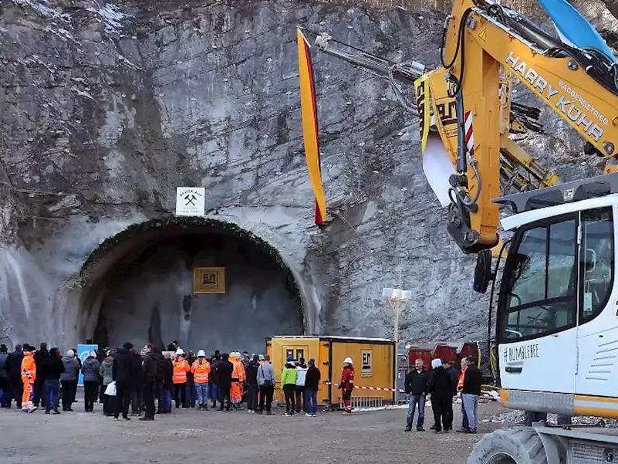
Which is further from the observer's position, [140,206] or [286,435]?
[140,206]

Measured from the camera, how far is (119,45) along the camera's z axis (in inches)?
1350

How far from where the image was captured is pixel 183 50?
34567mm

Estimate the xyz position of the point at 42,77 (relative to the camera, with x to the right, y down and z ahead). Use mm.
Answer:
(-9695, -5603, 32687)

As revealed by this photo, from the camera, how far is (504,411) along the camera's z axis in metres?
23.0

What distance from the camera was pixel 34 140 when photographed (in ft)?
106

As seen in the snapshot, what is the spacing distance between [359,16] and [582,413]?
95.4ft

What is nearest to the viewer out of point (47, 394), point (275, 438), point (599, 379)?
point (599, 379)

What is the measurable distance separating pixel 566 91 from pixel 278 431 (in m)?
9.86

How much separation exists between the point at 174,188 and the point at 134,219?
6.13 ft

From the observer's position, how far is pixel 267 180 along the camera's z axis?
109 ft

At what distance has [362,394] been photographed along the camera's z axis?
80.9ft

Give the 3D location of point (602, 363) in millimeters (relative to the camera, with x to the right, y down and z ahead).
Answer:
(2321, 1038, 7028)

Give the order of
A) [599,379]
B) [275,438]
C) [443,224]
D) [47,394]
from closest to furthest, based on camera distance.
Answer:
[599,379] < [275,438] < [47,394] < [443,224]

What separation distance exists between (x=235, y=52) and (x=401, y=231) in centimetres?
954

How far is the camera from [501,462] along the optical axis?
790 centimetres

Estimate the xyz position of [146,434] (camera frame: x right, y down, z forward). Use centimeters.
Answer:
(-295, 366, 1619)

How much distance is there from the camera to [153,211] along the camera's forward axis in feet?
110

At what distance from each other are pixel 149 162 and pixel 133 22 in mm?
5678

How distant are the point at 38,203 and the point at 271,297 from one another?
10.1 m

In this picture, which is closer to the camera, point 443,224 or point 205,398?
point 205,398

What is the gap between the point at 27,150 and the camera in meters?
32.2
